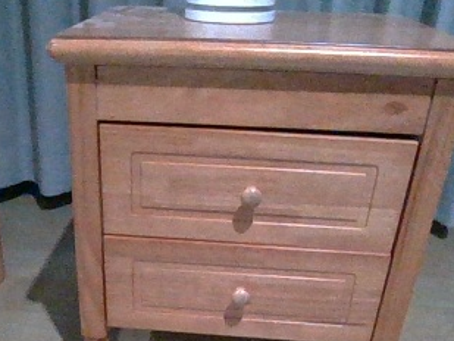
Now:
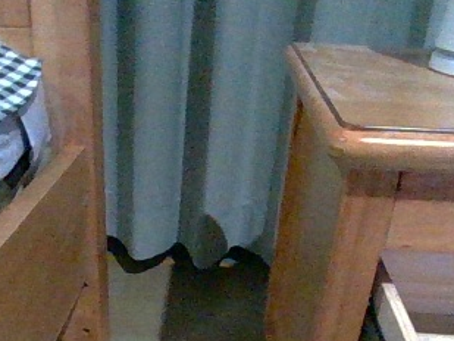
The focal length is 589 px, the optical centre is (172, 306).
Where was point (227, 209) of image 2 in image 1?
hidden
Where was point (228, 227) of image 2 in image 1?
hidden
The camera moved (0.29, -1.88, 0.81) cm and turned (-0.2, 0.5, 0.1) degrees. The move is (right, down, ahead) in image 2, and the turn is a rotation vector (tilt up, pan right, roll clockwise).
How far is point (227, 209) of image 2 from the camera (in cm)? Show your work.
Same point in image 1: hidden, so can't triangulate
Depth by eye ≈ 101.2 cm
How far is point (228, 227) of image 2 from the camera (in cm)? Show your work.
Same point in image 1: hidden, so can't triangulate
Depth by eye ≈ 102.9 cm
